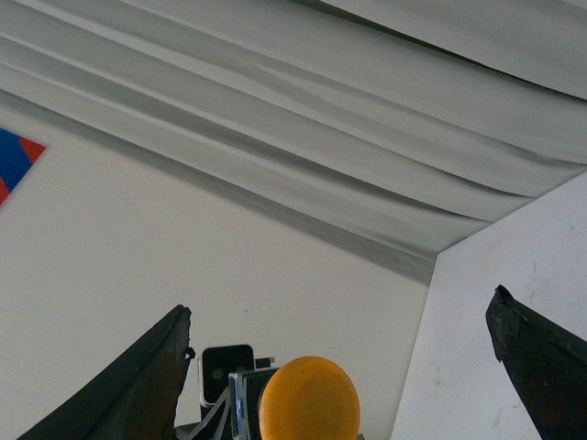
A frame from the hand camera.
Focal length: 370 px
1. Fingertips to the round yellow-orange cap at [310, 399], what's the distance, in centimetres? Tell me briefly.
Measured at the fingertips, my distance to the round yellow-orange cap at [310, 399] is 4.0 centimetres.
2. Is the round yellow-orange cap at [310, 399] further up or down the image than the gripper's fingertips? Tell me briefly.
In the image, the round yellow-orange cap at [310, 399] appears further down.
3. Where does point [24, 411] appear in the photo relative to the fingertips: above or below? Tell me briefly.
Point [24, 411] appears below the fingertips in the photo.
